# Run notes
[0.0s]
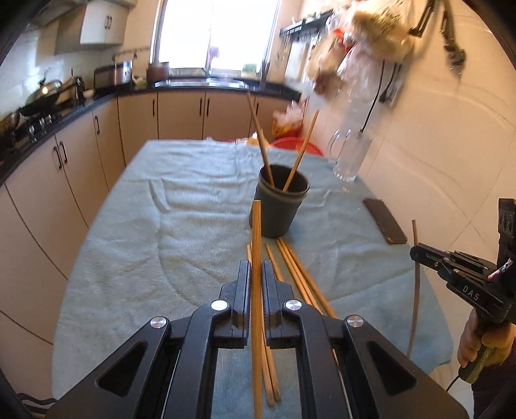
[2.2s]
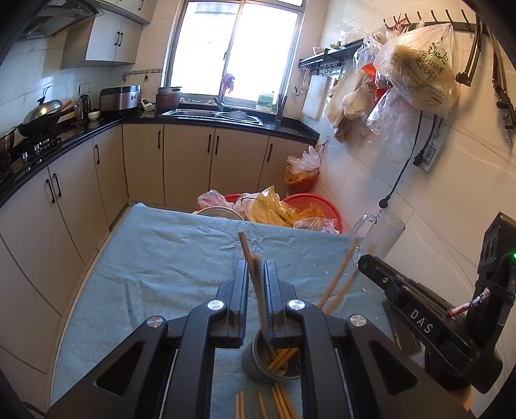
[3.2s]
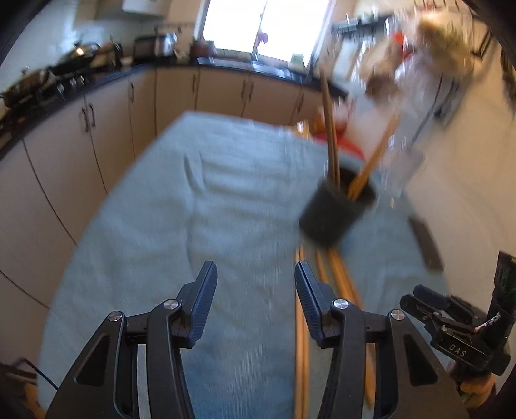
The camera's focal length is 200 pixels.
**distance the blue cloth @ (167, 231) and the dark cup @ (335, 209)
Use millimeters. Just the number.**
211

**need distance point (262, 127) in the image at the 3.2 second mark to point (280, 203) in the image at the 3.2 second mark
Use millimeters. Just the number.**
299

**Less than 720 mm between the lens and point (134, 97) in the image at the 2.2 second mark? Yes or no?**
No.

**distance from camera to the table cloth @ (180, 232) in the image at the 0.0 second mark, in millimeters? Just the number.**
308

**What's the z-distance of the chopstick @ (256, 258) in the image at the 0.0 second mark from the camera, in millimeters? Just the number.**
119

